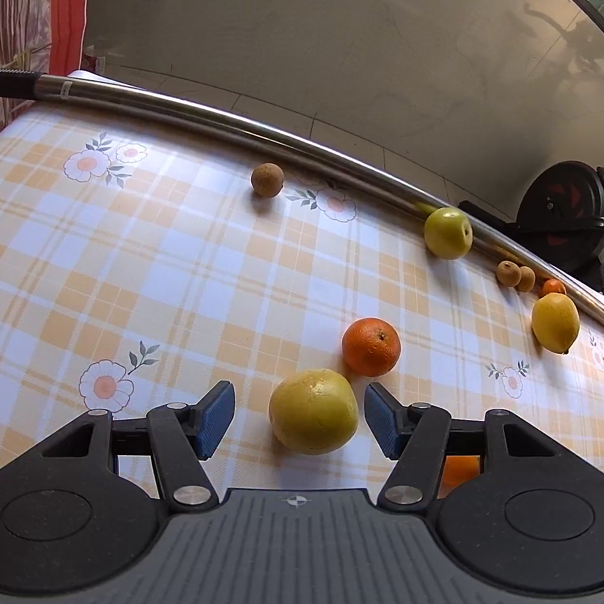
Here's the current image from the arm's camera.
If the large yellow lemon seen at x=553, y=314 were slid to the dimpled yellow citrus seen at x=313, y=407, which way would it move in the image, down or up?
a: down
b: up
a: down

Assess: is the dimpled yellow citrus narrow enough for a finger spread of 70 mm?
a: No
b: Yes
b: Yes

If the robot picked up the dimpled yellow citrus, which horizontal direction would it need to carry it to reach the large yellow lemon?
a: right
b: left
a: right

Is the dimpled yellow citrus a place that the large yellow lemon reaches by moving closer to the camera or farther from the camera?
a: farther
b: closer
b: closer

